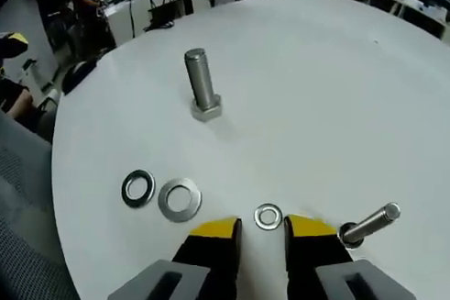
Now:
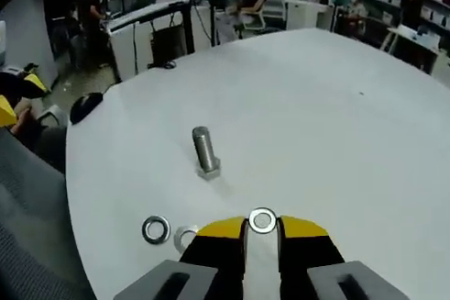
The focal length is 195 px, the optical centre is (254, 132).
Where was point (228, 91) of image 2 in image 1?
[230, 38]
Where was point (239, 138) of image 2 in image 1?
[244, 77]
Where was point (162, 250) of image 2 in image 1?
[145, 212]
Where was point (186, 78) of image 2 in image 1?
[184, 33]
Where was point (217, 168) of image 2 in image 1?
[217, 105]
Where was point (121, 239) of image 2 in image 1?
[99, 204]
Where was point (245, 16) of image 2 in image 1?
out of view
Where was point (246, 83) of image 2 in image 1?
[249, 31]
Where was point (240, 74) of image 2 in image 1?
[243, 25]
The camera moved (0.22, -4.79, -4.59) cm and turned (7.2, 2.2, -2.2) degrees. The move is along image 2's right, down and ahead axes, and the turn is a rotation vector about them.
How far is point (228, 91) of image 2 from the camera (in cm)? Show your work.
Match in image 1: (230, 38)
Lens distortion: too large to triangulate
Estimated depth: about 39.3 cm
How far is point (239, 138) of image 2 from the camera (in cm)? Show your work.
Match in image 1: (244, 77)
Lens distortion: small
Without the rotation = (244, 77) rotated by (-7.2, -2.2, 2.2) degrees = (238, 102)
Disparity in y = 102 - 138 = -36 px
Pixels from centre = 102 - 132 = -30 px
Depth = (focal length * move down - pixels from centre * move ahead) / disparity = (195 * (-4.79) - (-30) * (-4.59)) / (-36) = (-934.05 - 137.7) / (-36) = -1071.75 / (-36) = 29.8 cm
